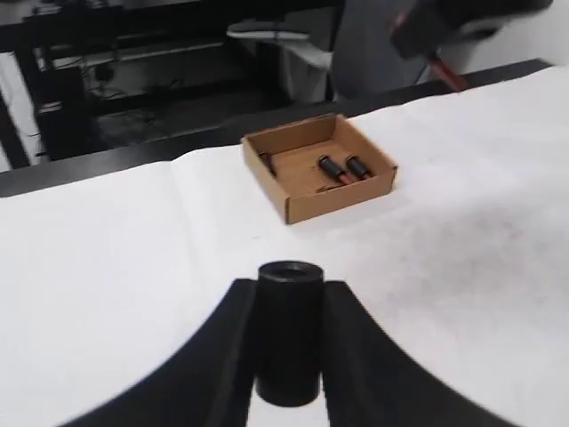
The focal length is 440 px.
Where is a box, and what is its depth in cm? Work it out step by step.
Location: (342, 203)
Edges: (258, 183), (375, 145)
Apparent size = sqrt((375 - 258)**2 + (183 - 145)**2) = 123 px
Actual size ~ 16.4 cm
Distance from the camera = focal length * actual size / apparent size = 440 * 16.4 / 123 = 58.7 cm
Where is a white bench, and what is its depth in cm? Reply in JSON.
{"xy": [462, 268], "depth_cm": 46.8}
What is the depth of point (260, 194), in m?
0.568
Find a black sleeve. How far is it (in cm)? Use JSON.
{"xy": [289, 342], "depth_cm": 10.7}
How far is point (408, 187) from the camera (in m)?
0.580
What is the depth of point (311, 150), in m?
0.648
